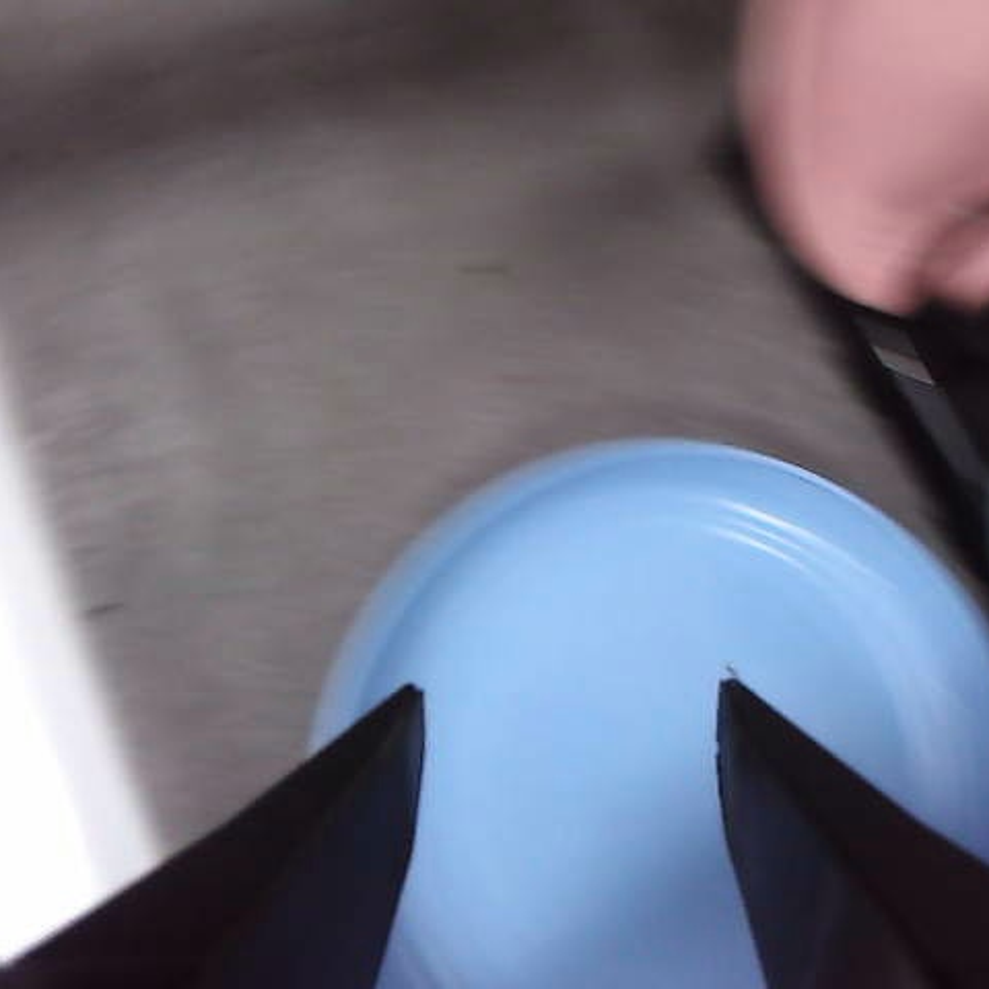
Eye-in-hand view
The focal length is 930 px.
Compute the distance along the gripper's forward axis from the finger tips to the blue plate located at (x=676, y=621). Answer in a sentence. Measured along the approach axis, the fingertips are short of the blue plate located at (x=676, y=621) by 140 millimeters.
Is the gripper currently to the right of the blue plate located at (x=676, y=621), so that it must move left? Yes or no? no
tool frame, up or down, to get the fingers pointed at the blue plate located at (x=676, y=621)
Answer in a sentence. In the gripper's frame, pointing straight at the blue plate located at (x=676, y=621) requires the gripper to move down.
